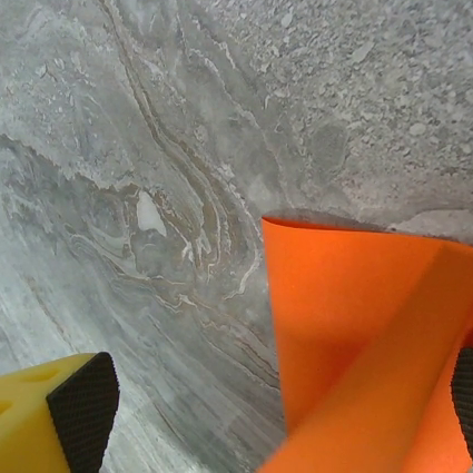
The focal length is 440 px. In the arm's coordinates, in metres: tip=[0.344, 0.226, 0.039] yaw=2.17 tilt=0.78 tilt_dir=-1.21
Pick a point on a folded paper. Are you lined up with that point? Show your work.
Folded paper: at (370, 316)
Going straight down, the gripper lands at: (349, 327)
Error right in the image ≈ 0.005 m
Error up in the image ≈ 0.004 m
Image right, in the arm's axes = (cos(yaw), sin(yaw)) = (cos(2.17), sin(2.17)) = (-0.564, 0.826)
Image up, in the arm's axes = (-sin(yaw), cos(yaw)) = (-0.826, -0.564)
Move = error right × image right + error up × image up = 0.005 × (-0.564, 0.826) + 0.004 × (-0.826, -0.564) = (-0.006, 0.002) m
Goal = tip + move = (0.344, 0.226) + (-0.006, 0.002) = (0.338, 0.228) m
Distance to move = √((-0.006)² + 0.002²) = 0.006 m
Lined up (within 0.02 m)? 0.006 < 0.02, so yes
